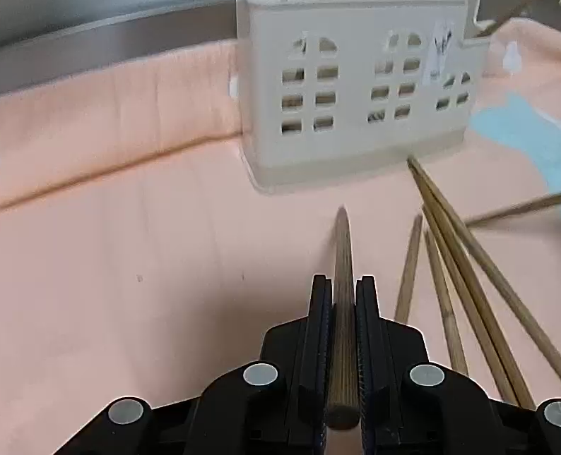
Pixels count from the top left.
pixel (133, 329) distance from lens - 24 centimeters.
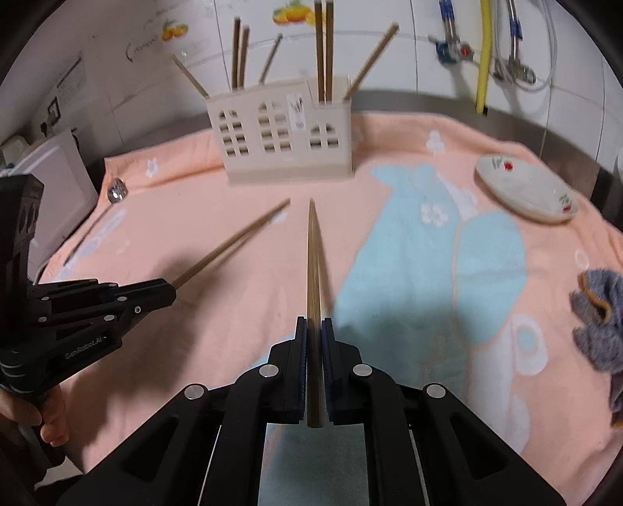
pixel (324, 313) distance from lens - 17 centimeters.
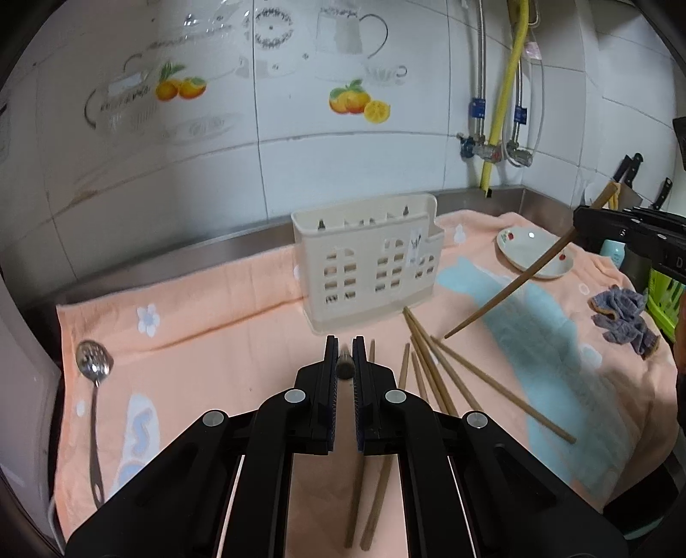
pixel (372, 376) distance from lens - 9 centimeters.
